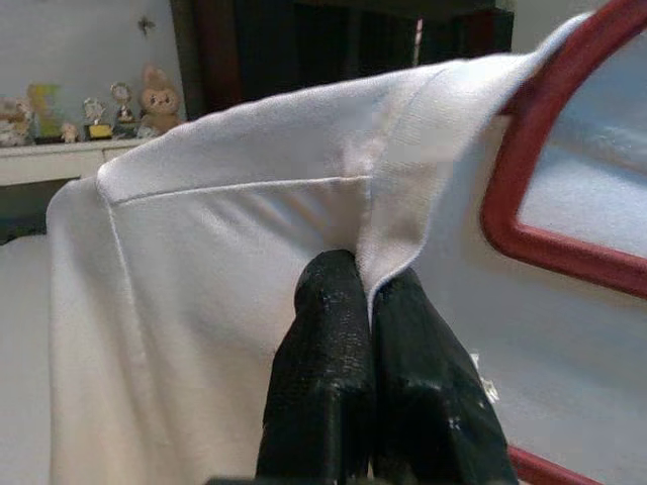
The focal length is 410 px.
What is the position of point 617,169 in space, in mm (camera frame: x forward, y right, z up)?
(78, 54, 14)

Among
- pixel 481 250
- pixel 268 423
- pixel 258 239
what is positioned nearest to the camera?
pixel 268 423

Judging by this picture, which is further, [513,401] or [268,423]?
[513,401]

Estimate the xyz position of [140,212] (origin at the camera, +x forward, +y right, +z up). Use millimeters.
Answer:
(122, -57, 8)

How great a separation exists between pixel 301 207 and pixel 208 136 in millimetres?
31

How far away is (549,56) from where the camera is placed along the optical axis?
66mm

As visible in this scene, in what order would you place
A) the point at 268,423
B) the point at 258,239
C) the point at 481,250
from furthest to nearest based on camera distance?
the point at 258,239 → the point at 481,250 → the point at 268,423

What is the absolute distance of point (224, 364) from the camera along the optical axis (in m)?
0.12

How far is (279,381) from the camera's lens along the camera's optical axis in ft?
0.20

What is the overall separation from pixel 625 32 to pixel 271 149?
7.0cm

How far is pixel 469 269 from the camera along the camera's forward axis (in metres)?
0.09

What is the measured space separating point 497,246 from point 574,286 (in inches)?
0.75

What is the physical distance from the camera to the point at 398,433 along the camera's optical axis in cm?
6.0

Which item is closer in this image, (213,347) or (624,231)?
(624,231)

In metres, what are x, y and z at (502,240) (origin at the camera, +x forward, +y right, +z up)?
(0.080, 0.033, 0.000)

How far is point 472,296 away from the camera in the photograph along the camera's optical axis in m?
0.09

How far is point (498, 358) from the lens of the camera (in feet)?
0.32

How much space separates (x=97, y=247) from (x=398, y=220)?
0.10m

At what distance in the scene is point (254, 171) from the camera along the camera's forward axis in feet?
0.33

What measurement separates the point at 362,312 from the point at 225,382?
7.6 cm

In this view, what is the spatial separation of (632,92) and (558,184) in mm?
19

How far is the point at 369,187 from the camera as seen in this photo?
84 millimetres
